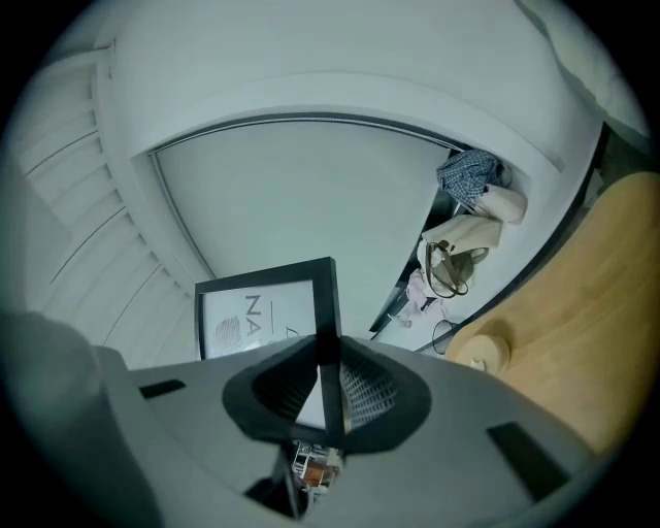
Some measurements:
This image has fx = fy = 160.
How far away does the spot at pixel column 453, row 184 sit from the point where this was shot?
It's about 46.0 cm away.
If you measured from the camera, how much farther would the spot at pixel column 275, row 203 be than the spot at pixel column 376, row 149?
Something like 26.0 cm.
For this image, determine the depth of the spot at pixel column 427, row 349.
Close to 115.1 cm.
